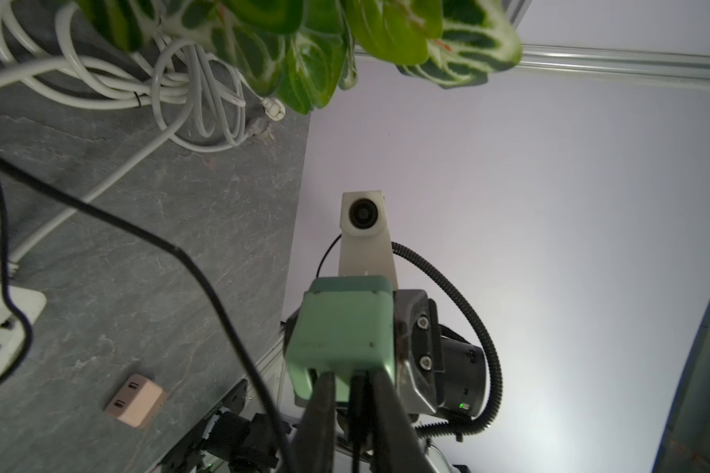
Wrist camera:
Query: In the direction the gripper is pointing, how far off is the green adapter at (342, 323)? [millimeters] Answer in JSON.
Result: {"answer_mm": 12}
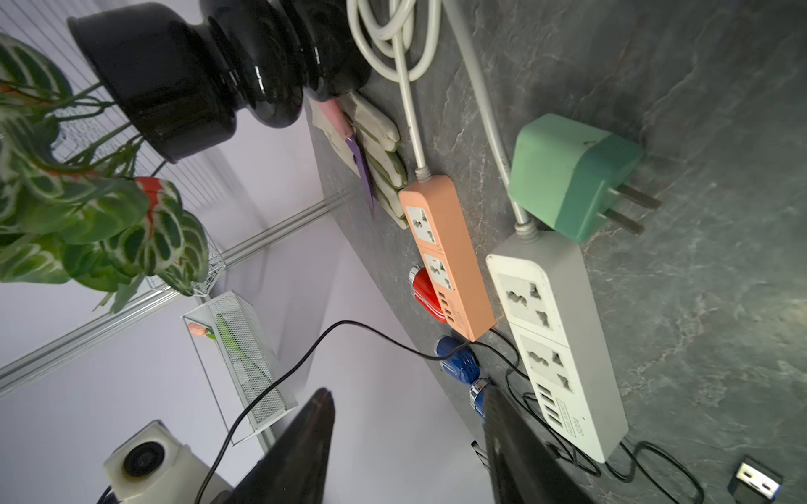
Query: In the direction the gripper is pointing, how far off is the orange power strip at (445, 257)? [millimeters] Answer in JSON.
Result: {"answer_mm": 156}
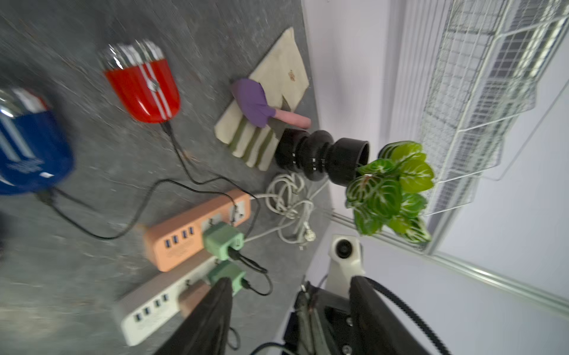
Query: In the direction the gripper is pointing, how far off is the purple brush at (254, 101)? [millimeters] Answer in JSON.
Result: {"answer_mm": 298}
